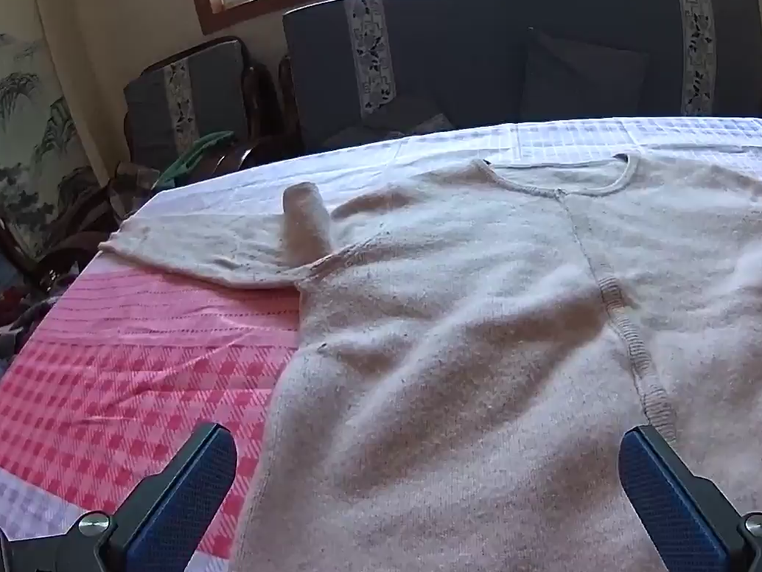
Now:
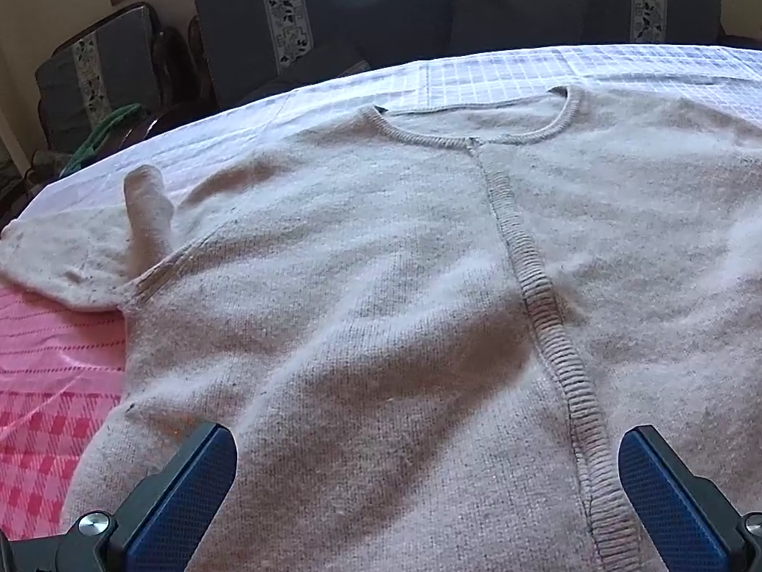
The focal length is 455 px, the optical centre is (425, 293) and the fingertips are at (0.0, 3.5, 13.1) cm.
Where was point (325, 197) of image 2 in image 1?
[454, 223]
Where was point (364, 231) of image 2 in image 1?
[488, 248]
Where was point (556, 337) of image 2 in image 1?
[621, 313]
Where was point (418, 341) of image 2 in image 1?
[537, 309]
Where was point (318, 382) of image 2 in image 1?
[475, 329]
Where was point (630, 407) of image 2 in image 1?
[666, 352]
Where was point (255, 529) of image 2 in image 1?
[430, 417]
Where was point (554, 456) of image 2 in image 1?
[622, 374]
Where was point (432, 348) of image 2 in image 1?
[546, 313]
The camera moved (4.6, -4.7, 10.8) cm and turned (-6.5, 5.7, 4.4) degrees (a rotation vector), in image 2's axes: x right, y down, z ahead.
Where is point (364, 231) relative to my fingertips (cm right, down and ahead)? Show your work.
In image 1: (488, 248)
Lens distortion: small
Corrected for the turn = (488, 248) rotated by (6.5, -5.7, -4.4) degrees = (437, 193)
Parallax in x = 437 - 364 = 73 px
Pixels from centre = 437 - 425 = 12 px
Depth = (focal length · move right - pixels from centre · move ahead) / parallax = (455 · 4.6 - 12 · 10.8) / 73 = (2093 - 129.6) / 73 = 1963.4 / 73 = 26.9 cm
Right of the camera = (x - centre x) · depth / focal length = (364 - 425) · 26.9 / 455 = -3.6 cm
Down from the camera = (y - centre y) · depth / focal length = (231 - 293) · 26.9 / 455 = -3.7 cm
Offset = (right, down, depth) - fingertips = (-3.6, -3.7, 26.9) - (0.0, 3.5, 13.1) = (-3.6, -7.2, 13.8) cm
Between the fingers? no
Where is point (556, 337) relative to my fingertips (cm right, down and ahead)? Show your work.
In image 1: (621, 313)
Lens distortion: small
Corrected for the turn = (621, 313) rotated by (6.5, -5.7, -4.4) degrees = (569, 249)
Parallax in y = 249 - 337 = -88 px
Pixels from centre = 249 - 293 = -44 px
Depth = (focal length · move down - pixels from centre · move ahead) / parallax = (455 · (-4.7) - (-44) · 10.8) / (-88) = (-2138.5 - (-475.2)) / (-88) = -1663.3 / (-88) = 18.9 cm
Right of the camera ≈ 5.6 cm
Down from the camera ≈ 1.9 cm
Offset = (right, down, depth) - fingertips = (5.6, 1.9, 18.9) - (0.0, 3.5, 13.1) = (5.6, -1.6, 5.8) cm
Between the fingers? no
